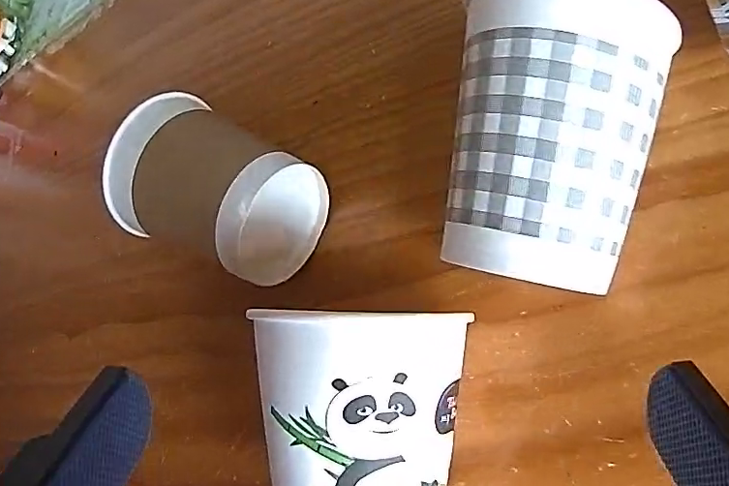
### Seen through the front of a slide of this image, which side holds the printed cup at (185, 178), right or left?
Left

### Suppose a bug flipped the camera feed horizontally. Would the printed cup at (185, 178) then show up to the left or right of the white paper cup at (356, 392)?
Right

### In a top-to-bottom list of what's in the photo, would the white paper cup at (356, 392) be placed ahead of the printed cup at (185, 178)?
No

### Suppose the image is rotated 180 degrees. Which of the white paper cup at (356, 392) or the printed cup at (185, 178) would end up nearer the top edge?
The white paper cup

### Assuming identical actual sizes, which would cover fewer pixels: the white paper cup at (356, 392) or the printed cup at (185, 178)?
The printed cup

